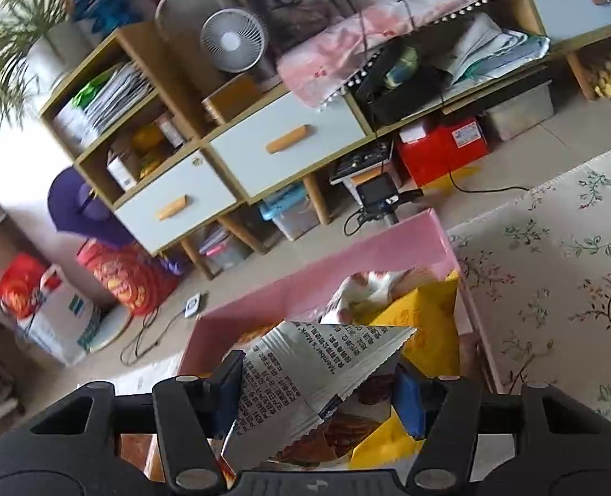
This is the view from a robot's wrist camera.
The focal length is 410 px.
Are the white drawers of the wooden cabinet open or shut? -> Shut
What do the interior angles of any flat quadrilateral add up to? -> They add up to 360 degrees.
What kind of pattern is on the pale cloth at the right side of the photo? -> Sprigs of leaves and small flowers
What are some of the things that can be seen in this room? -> Snack packets, a pink box, a fan, a cabinet, a plant, papers, plastic bins and bags
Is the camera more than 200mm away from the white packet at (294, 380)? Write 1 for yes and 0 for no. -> 0
